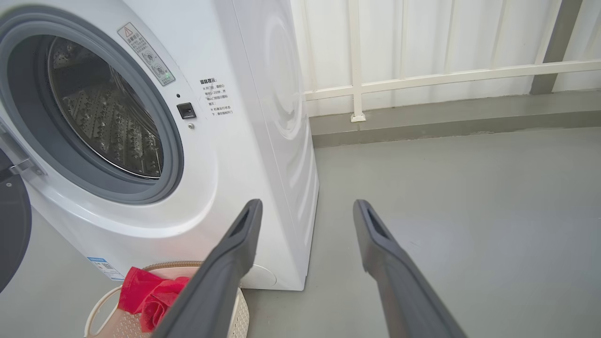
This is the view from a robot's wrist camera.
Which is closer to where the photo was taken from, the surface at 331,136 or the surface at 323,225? the surface at 323,225
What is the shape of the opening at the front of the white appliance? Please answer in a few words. Round
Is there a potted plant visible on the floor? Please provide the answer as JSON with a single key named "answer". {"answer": "no"}
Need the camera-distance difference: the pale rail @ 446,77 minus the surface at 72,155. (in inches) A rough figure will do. roughly 25in
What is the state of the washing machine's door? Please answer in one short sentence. The washing machine's door is open.
